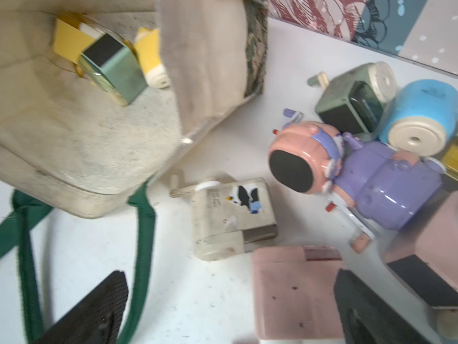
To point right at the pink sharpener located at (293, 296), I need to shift 48 mm right and 85 mm down.
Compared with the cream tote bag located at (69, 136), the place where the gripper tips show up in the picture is lower.
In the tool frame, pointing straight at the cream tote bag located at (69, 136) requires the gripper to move down.
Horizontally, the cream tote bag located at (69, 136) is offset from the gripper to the left.
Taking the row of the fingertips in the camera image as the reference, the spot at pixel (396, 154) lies above it.
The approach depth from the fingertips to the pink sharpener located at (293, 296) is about 50 mm.
